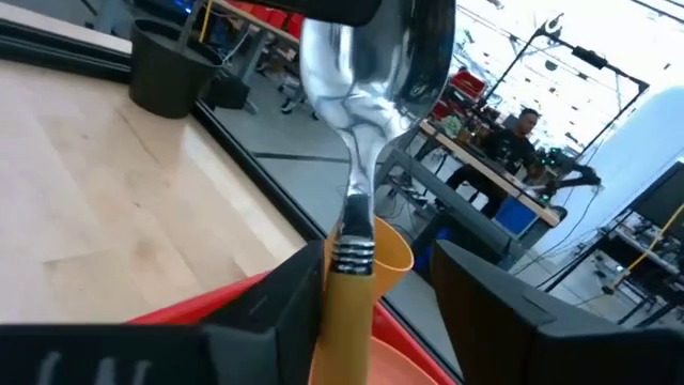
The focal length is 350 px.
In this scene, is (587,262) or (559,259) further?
(559,259)

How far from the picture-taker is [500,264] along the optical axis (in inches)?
86.08

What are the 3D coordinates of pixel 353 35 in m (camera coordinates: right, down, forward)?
(0.003, -0.052, 0.114)

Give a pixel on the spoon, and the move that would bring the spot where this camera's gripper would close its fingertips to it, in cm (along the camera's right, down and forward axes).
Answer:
(358, 139), offset (-0.6, -3.6, -0.1)

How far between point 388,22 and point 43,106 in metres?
0.40

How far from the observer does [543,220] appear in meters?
2.31

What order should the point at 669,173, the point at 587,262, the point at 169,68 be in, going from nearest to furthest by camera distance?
the point at 169,68, the point at 669,173, the point at 587,262

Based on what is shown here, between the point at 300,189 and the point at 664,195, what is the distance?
2.19 m

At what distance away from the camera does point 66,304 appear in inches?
8.59

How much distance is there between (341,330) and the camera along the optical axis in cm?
9.1

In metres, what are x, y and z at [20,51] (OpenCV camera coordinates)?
(-0.362, -0.159, 0.382)

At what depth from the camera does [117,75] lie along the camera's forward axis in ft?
1.52

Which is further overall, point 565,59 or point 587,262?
point 565,59

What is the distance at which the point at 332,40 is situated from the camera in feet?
0.38

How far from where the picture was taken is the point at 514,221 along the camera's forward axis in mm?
2797

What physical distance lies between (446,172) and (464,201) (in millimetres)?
446

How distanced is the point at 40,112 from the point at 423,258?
7.698ft

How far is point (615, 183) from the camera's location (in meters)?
3.17
